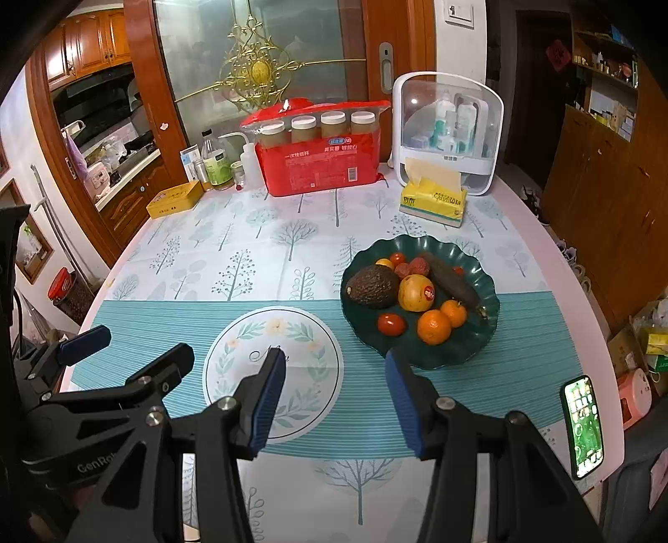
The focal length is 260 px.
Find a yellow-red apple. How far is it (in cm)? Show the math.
Position in the image: (416, 292)
Endpoints: (415, 312), (417, 274)
Size in the image = √((417 − 415)² + (312 − 274)²) = 38 px
True size ≈ 5.0 cm
Distance = focal length × true size / size in the image = 260 × 5.0 / 38 = 34.2 cm
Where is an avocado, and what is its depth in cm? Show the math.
Position in the image: (373, 286)
Endpoints: (350, 299), (399, 276)
Size in the image = √((399 − 350)² + (299 − 276)²) = 54 px
True size ≈ 7.2 cm
Distance = focal length × true size / size in the image = 260 × 7.2 / 54 = 34.7 cm
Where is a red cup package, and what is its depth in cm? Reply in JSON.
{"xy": [319, 160], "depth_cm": 52.5}
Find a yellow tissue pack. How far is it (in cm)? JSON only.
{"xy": [434, 200], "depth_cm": 45.5}
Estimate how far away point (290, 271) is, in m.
0.432
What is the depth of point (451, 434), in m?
0.064
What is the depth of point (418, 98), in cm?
43.5
